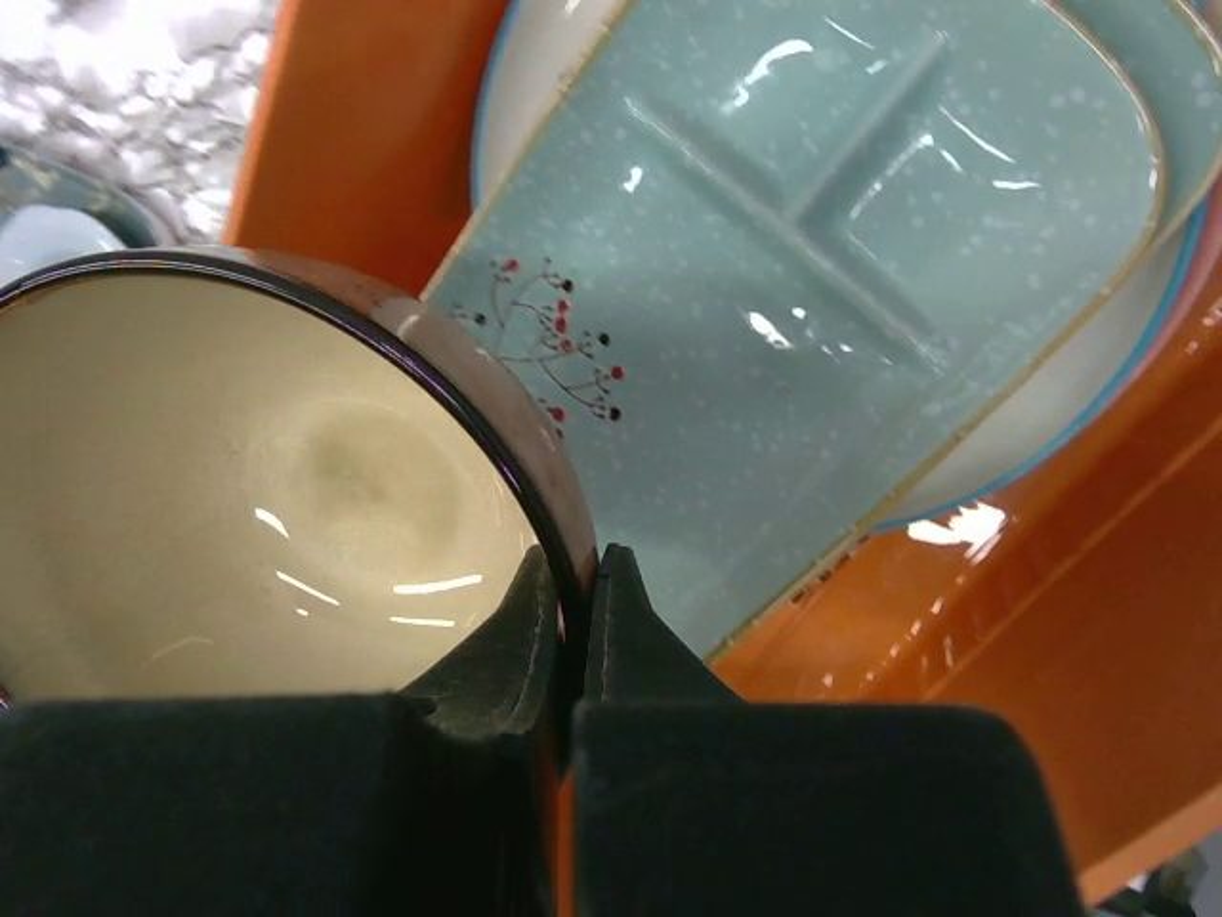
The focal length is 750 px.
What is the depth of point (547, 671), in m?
0.085
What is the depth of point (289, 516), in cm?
18.2
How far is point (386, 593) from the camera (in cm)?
18.5
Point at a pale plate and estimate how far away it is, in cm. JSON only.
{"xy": [816, 224], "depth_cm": 19.7}
